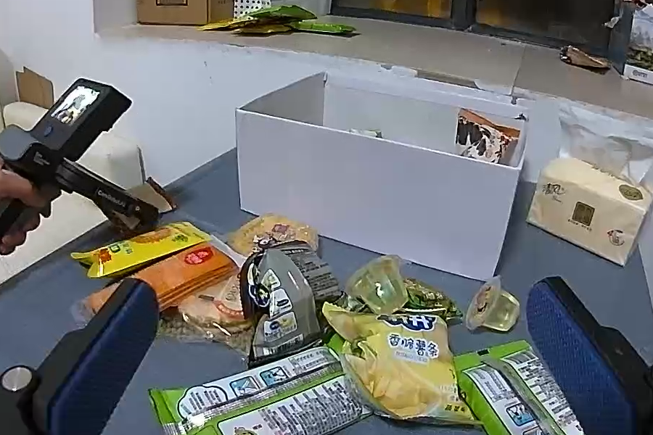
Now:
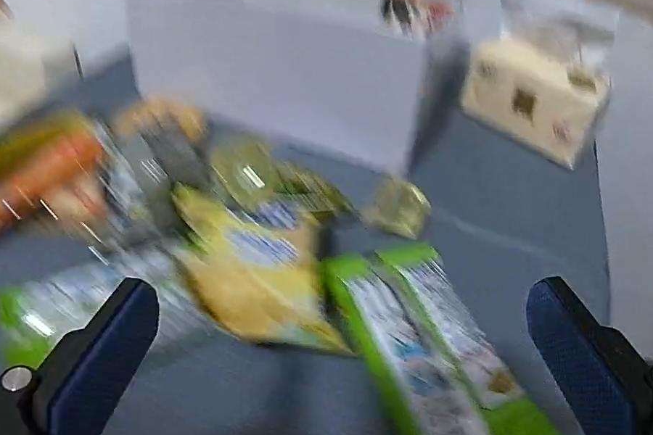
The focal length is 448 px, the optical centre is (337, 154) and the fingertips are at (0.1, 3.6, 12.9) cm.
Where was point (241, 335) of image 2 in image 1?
[401, 417]
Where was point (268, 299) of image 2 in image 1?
[421, 388]
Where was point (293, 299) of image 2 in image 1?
[440, 387]
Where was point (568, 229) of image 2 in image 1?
[626, 317]
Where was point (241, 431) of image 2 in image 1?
out of view
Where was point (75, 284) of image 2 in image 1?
[239, 389]
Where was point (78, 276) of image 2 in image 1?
[241, 382]
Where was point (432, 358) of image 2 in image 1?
[541, 423]
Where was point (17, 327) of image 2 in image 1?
[181, 426]
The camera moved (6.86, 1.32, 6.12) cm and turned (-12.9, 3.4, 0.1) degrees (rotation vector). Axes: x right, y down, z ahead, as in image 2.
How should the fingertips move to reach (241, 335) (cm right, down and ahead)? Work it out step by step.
Match in image 1: (401, 417)
Lens distortion: too large to triangulate
Depth ~ 19.4 cm
Right of the camera ~ -4.5 cm
Down from the camera ~ 8.5 cm
From the fingertips = (right, down, depth) - fingertips = (-4.5, 8.5, 19.4) - (0.1, 3.6, 12.9) = (-4.6, 4.9, 6.5) cm
Is that point where the fingertips would close? no
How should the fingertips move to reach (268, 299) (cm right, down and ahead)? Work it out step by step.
Match in image 1: (421, 388)
Lens distortion: too large to triangulate
Depth ~ 20.1 cm
Right of the camera ~ -3.3 cm
Down from the camera ~ 6.8 cm
From the fingertips = (right, down, depth) - fingertips = (-3.3, 6.8, 20.1) - (0.1, 3.6, 12.9) = (-3.4, 3.2, 7.2) cm
Is that point where the fingertips would close? no
